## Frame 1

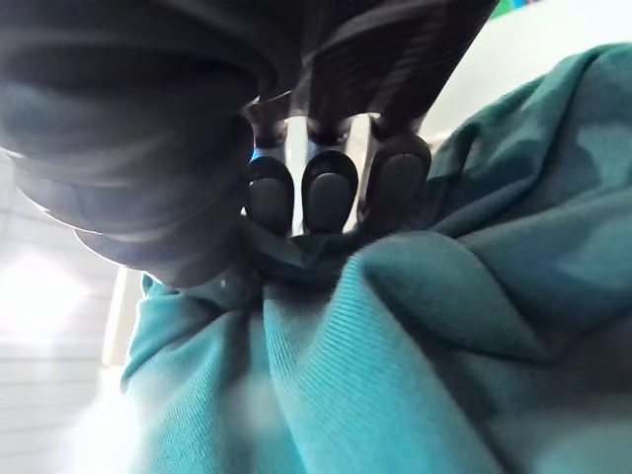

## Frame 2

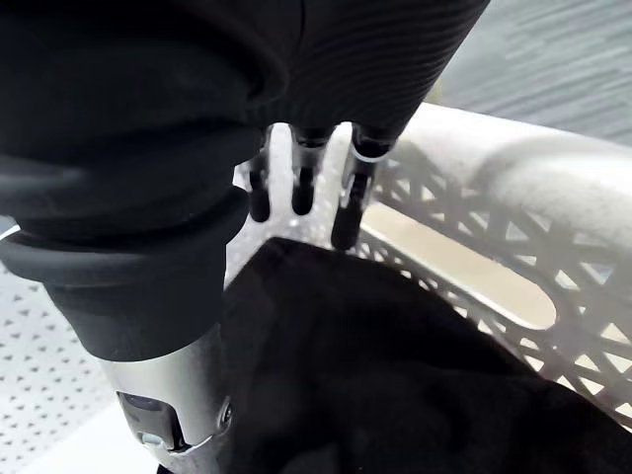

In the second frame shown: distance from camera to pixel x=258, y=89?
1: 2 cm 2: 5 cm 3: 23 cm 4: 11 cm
2
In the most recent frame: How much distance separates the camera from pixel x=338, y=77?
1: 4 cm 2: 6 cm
2
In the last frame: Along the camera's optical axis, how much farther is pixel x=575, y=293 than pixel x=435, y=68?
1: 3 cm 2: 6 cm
1
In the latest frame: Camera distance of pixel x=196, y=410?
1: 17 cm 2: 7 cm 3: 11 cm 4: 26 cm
2
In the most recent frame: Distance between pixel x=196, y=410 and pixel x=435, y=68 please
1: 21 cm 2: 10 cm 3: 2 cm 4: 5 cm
2
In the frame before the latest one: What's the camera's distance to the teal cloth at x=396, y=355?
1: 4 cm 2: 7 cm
1
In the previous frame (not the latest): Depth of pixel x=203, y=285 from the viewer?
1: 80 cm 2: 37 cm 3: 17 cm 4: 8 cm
4
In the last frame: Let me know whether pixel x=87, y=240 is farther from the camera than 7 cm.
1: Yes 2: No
2
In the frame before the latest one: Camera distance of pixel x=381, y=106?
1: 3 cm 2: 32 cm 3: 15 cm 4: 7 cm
4
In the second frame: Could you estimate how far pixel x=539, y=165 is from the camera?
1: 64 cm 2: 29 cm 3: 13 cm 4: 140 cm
3
